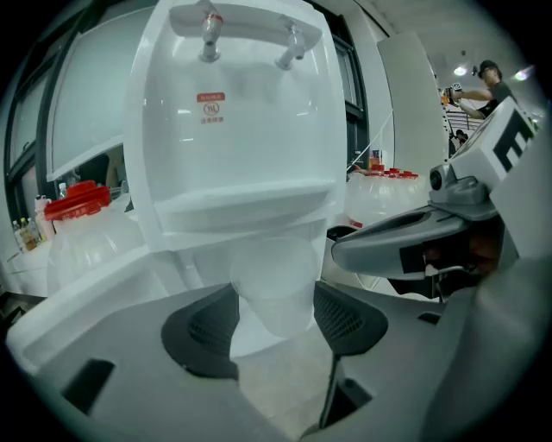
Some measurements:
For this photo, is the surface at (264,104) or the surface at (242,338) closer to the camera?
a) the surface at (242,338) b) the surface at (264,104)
b
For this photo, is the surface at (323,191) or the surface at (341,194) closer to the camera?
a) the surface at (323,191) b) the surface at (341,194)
a
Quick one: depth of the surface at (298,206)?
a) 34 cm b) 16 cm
b
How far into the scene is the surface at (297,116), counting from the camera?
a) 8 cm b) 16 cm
b
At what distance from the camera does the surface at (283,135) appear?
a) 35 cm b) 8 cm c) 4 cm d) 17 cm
d
